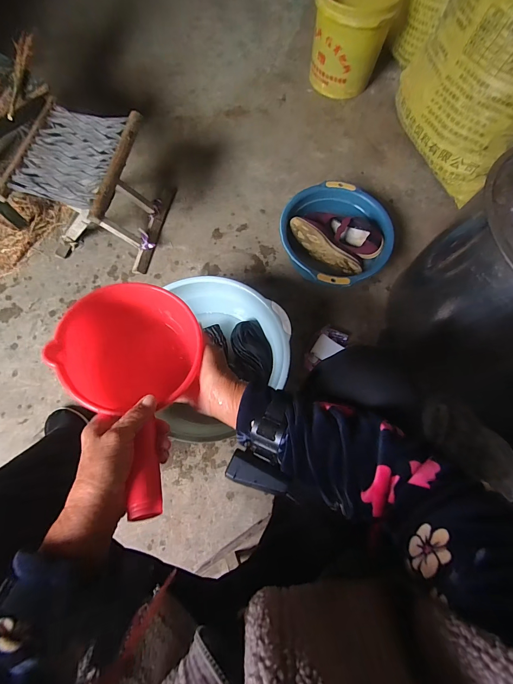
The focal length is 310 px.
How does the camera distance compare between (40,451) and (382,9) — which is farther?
(382,9)

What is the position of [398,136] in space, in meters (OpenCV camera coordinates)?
(0.576, -0.837, 1.256)

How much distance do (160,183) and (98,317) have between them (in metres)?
0.848

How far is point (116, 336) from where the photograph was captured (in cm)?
44.0

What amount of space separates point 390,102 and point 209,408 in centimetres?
158.6

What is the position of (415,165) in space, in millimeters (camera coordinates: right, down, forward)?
(601, -669, 1171)

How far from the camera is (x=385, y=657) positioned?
0.181 metres

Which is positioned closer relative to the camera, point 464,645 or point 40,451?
point 464,645

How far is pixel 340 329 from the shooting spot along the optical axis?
0.878 metres

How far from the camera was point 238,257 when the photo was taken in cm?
95.6

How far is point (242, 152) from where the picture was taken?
112.9 centimetres

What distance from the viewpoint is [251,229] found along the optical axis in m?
0.999

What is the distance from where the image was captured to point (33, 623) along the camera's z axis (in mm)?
231

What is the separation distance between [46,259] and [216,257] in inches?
20.61

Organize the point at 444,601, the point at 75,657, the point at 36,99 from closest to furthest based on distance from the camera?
the point at 444,601
the point at 75,657
the point at 36,99

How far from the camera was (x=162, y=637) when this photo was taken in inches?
12.06

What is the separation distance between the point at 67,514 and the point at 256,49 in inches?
82.38

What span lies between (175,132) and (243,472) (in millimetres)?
1309

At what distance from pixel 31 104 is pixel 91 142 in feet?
0.673

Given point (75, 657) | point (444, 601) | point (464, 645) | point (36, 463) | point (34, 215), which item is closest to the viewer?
point (464, 645)

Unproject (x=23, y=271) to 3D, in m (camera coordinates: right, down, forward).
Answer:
(-0.708, -0.214, 0.940)

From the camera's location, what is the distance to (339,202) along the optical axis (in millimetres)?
911

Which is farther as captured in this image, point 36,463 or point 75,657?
point 36,463
